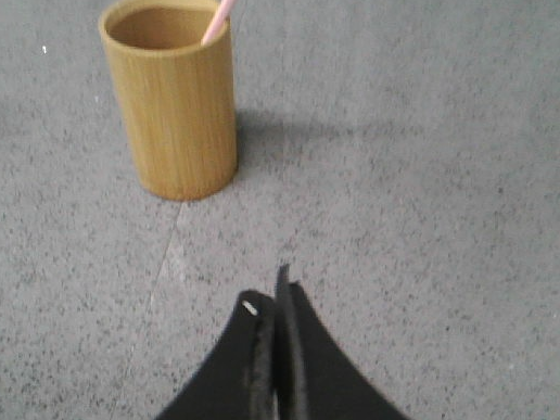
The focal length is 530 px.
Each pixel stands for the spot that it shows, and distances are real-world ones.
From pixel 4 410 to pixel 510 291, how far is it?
311mm

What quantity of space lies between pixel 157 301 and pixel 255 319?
26.2cm

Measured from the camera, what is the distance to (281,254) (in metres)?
0.371

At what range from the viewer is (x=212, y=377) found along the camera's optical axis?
8.0cm

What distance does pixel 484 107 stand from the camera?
0.475m

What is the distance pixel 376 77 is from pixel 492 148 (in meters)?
0.128

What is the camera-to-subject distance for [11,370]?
316 millimetres

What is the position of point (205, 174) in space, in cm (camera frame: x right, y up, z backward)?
(-5.4, 2.6, -38.5)

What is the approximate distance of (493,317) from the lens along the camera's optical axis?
0.341 metres

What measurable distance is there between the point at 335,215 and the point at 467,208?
0.096m

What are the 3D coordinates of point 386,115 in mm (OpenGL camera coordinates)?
(94, 83, -470)

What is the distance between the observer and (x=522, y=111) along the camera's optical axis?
473mm

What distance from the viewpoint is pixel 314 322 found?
97 millimetres

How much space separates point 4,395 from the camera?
30.6 cm

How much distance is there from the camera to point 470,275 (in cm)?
36.0

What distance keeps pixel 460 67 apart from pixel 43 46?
1.382ft

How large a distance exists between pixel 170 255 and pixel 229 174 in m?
0.078

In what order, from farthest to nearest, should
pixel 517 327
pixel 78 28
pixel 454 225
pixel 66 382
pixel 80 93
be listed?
pixel 78 28 → pixel 80 93 → pixel 454 225 → pixel 517 327 → pixel 66 382

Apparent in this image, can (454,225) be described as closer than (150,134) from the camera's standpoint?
No

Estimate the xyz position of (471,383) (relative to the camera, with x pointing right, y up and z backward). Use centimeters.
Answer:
(10.8, -9.8, -31.3)

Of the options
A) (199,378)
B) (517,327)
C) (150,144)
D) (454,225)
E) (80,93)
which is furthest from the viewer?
(80,93)

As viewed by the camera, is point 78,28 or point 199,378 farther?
point 78,28

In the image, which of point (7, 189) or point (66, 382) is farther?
point (7, 189)
